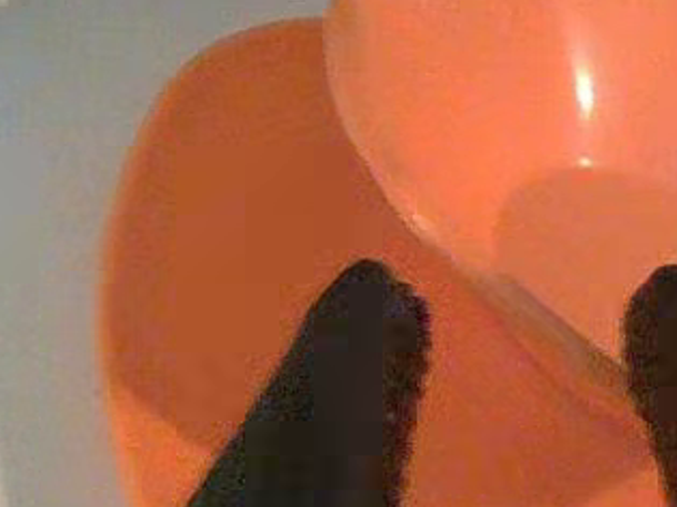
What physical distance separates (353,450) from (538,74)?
170mm

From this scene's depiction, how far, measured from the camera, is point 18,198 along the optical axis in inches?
7.84

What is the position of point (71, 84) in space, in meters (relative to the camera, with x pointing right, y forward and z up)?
(-0.066, 0.230, 0.042)

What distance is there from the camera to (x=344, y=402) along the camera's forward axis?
0.243ft

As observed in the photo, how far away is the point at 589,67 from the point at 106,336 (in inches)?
5.58

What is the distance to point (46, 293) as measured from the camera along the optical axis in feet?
0.601

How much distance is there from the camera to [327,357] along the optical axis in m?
0.080

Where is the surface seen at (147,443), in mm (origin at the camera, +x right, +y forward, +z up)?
(-31, 151, -32)

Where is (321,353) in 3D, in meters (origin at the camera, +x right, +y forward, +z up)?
(-0.001, 0.081, -0.009)

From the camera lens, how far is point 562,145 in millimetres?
226

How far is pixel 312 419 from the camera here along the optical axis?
72mm

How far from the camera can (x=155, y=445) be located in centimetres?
15.1

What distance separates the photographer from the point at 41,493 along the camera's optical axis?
155 millimetres

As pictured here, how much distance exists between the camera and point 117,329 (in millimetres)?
163

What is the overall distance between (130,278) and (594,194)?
120mm

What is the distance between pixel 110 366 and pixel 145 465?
0.77 inches
